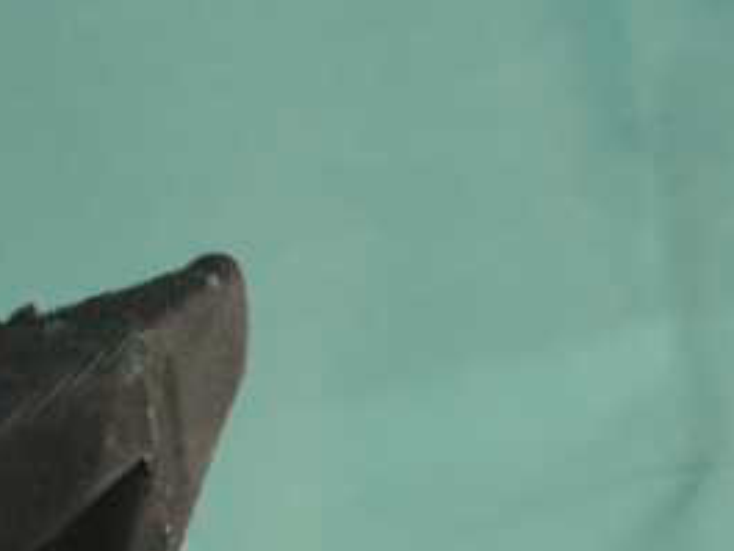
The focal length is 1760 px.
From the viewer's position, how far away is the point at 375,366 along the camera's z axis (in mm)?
440

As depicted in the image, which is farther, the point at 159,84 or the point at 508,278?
the point at 508,278

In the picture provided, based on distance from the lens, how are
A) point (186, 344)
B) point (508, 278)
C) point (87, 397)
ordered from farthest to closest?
point (508, 278) > point (186, 344) > point (87, 397)

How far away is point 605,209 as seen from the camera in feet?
1.429

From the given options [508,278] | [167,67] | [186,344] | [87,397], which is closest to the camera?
[87,397]

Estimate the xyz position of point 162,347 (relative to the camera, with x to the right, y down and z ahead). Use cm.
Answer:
(-1.7, 0.6, 14.6)

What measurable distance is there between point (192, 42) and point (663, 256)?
13.1 cm

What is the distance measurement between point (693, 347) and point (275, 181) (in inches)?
4.72

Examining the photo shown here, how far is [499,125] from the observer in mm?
422

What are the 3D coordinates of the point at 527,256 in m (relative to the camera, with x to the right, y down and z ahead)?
(0.040, -0.005, 0.436)

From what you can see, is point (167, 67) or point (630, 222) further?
point (630, 222)

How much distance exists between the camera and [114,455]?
13.8cm

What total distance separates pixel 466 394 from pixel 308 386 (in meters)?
0.041

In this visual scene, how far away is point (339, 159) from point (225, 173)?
0.027 m

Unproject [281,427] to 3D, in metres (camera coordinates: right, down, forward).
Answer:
(-0.021, 0.038, 0.442)

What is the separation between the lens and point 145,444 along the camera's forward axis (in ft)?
0.474

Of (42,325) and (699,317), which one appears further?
(699,317)

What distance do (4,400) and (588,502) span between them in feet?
1.174

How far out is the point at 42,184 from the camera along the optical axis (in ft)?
1.339

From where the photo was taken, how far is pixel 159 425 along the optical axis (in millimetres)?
147

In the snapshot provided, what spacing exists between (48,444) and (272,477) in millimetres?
326

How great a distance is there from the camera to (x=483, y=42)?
1.357 ft

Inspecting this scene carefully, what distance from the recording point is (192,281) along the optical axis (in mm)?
156
